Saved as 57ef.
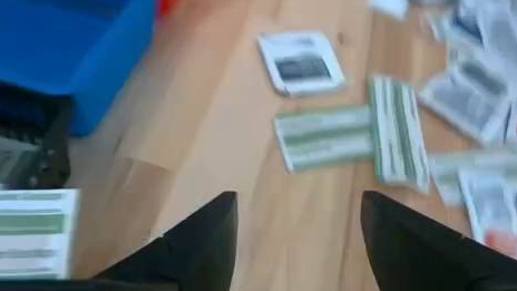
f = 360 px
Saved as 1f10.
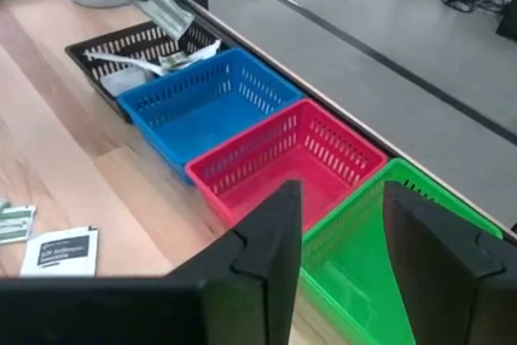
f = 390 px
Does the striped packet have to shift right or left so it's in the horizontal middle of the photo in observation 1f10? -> right
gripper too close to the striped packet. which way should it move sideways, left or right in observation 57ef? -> left
